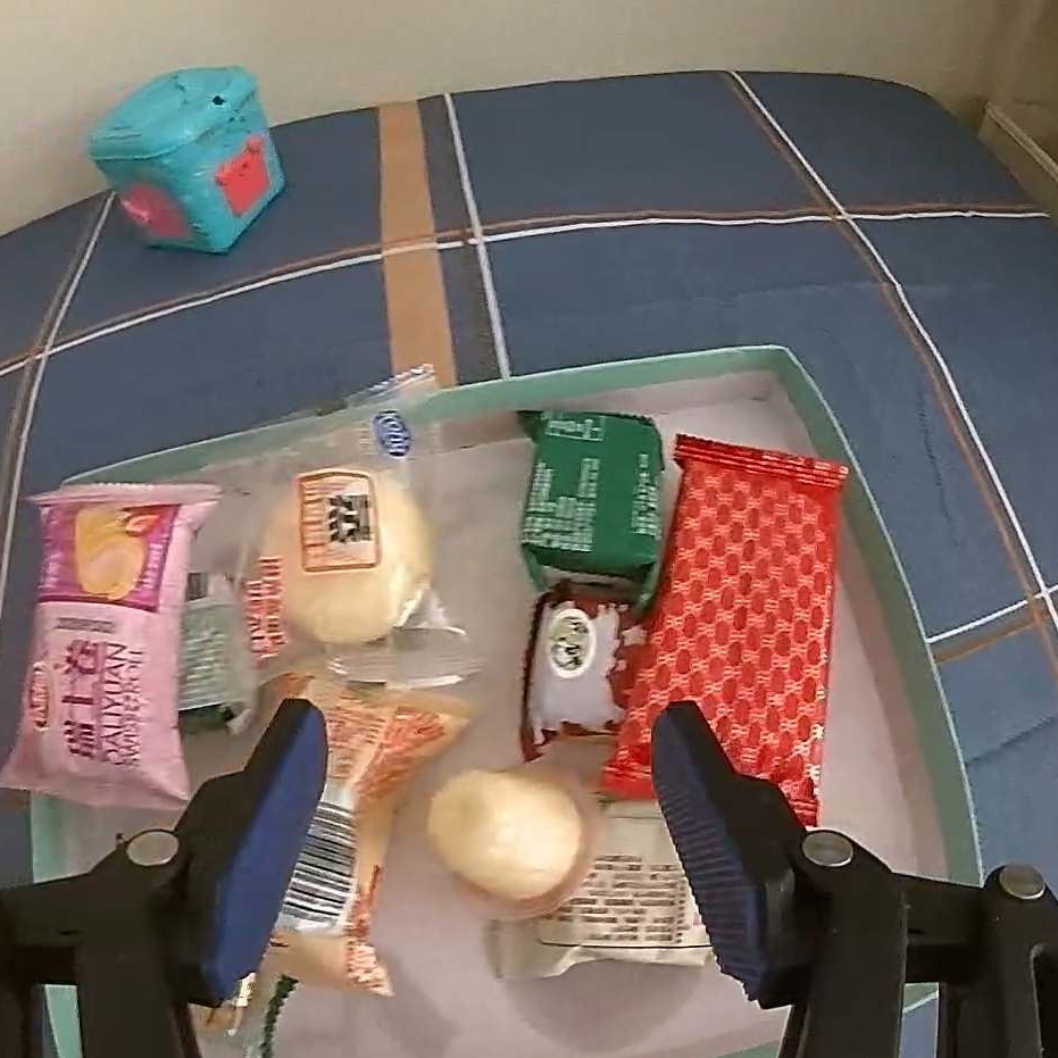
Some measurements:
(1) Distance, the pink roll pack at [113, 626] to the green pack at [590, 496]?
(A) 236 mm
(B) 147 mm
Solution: B
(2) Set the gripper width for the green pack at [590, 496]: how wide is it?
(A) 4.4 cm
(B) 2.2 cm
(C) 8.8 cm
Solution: A
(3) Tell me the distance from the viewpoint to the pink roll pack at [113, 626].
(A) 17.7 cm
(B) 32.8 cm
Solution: A
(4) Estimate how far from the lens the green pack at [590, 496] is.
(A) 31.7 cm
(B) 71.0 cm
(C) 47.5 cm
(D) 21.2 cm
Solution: D
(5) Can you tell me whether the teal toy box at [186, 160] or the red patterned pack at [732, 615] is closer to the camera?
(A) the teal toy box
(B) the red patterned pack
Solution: B
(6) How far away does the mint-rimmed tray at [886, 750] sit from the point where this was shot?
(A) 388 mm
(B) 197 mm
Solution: B
